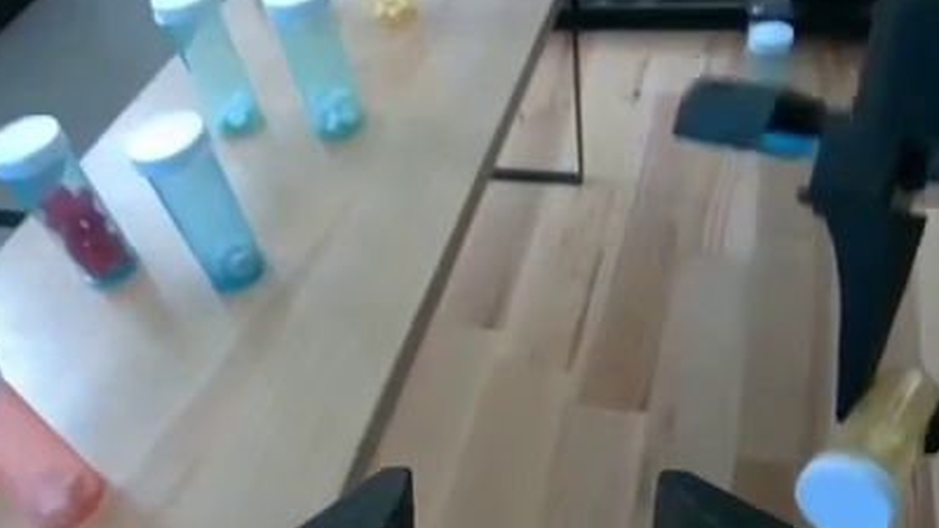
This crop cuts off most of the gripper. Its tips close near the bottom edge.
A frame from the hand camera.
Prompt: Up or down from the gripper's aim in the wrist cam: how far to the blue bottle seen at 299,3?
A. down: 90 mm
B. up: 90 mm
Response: B

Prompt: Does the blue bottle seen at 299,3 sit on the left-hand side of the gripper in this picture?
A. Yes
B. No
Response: A

